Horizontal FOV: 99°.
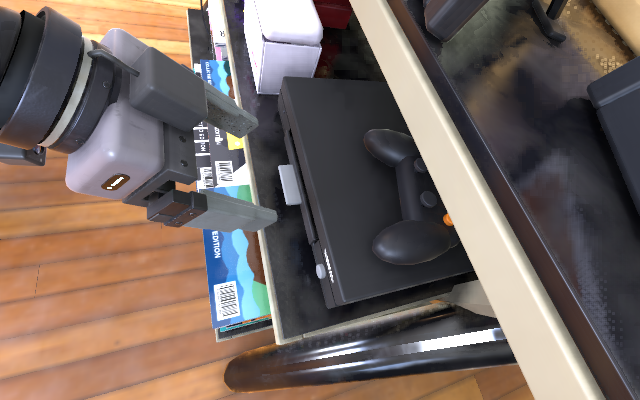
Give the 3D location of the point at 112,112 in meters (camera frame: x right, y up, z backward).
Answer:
(-0.106, 0.045, -0.140)

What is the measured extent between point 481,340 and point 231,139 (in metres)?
0.407

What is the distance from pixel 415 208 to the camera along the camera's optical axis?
0.262 meters

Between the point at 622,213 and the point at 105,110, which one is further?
the point at 105,110

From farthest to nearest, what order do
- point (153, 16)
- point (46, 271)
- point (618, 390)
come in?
point (153, 16)
point (46, 271)
point (618, 390)

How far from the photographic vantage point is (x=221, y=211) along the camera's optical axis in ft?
0.616

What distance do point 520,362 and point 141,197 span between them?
0.671 feet

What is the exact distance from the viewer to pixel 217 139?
423 mm

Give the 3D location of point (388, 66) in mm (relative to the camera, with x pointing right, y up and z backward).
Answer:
(36, 70, -145)

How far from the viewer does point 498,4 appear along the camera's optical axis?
6.67 inches

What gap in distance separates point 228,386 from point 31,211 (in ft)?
1.692

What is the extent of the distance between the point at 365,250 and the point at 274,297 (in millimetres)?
105

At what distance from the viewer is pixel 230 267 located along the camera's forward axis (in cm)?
32.1

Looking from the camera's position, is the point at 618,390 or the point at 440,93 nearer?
the point at 618,390

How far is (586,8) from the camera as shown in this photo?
218mm

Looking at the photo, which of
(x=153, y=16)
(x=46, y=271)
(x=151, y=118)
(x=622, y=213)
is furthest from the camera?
(x=153, y=16)

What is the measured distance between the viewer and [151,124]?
15.6 centimetres

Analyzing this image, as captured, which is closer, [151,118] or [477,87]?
[477,87]

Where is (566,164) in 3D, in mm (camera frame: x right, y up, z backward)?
(99, 14, -111)

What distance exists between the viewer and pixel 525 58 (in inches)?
5.72

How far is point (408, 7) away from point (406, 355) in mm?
322

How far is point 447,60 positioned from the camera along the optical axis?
0.400ft

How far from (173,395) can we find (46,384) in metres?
0.194
